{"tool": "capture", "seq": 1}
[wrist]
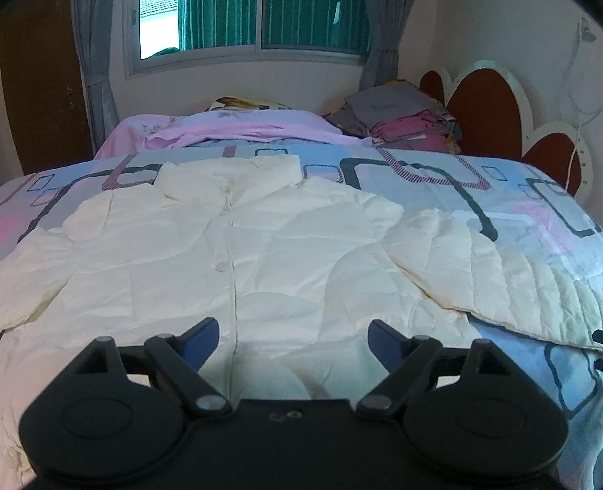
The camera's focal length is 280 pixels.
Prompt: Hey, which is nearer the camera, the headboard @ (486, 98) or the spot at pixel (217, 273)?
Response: The spot at pixel (217, 273).

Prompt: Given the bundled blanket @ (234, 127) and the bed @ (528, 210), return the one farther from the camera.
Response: The bundled blanket.

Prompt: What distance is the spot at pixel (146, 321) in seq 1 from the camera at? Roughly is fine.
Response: 22 cm.

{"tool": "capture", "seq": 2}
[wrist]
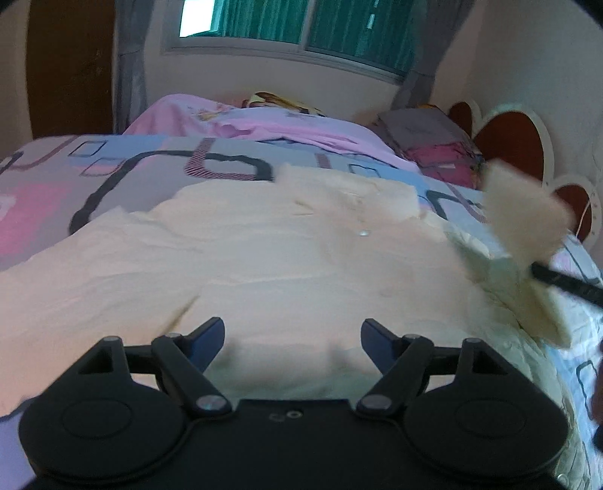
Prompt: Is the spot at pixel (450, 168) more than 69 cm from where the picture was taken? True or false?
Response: True.

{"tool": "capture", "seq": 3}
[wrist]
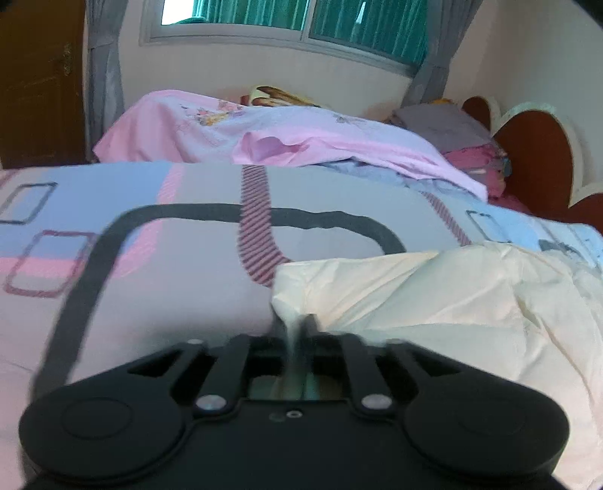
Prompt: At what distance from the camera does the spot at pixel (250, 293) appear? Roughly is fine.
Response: 17 cm.

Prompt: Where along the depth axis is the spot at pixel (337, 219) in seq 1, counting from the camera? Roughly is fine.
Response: 35 cm.

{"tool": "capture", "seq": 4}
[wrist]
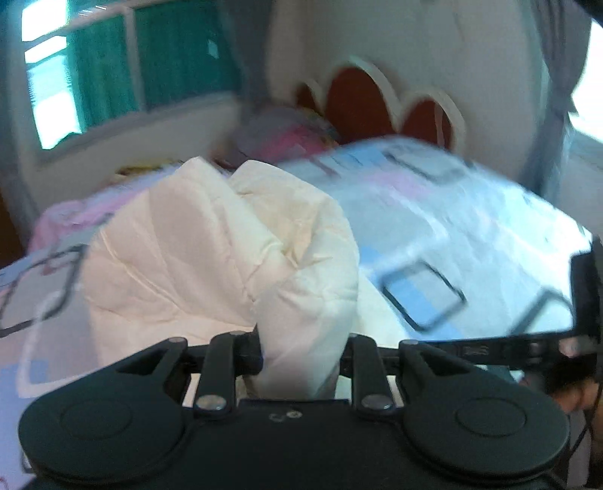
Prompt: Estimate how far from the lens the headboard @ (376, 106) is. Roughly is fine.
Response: 126 cm.

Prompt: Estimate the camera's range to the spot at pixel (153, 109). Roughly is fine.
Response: 151 cm.

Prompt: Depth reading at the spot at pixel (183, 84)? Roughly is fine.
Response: 154 cm.

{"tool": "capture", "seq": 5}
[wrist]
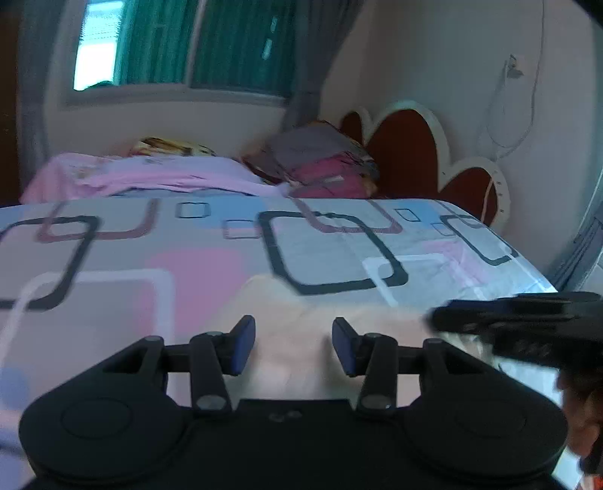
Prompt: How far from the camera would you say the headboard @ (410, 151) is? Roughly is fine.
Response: 136 cm.

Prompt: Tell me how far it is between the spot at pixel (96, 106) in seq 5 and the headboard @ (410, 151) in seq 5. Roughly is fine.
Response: 186 cm.

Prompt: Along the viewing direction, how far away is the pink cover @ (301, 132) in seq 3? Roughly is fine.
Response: 43 cm.

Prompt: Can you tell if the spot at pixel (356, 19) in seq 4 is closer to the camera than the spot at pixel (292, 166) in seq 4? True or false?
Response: False.

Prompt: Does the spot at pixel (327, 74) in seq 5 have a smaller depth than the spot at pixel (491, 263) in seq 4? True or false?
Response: False.

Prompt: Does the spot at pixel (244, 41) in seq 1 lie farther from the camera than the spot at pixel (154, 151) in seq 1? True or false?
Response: True.

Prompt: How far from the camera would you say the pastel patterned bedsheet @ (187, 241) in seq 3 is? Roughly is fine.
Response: 19 cm.

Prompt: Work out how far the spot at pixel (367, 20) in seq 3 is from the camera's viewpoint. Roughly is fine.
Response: 111 cm.

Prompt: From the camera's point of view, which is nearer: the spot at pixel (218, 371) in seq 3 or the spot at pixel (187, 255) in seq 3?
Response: The spot at pixel (218, 371) in seq 3.

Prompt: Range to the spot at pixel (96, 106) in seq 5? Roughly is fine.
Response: 118 cm.

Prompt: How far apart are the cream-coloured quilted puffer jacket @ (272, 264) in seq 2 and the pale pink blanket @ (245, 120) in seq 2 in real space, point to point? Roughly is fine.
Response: 51 cm.

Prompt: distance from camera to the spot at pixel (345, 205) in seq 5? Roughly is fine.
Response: 70 cm.

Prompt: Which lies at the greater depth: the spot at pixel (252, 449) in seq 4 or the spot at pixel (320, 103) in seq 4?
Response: The spot at pixel (320, 103) in seq 4.

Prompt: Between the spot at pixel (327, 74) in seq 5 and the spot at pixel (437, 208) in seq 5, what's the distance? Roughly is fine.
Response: 138 cm.

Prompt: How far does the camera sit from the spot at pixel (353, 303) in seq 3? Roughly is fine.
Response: 17 cm.

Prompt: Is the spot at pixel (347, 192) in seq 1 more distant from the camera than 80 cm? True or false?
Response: False.

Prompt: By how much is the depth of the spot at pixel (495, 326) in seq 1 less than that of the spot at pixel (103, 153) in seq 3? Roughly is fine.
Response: 36 cm.

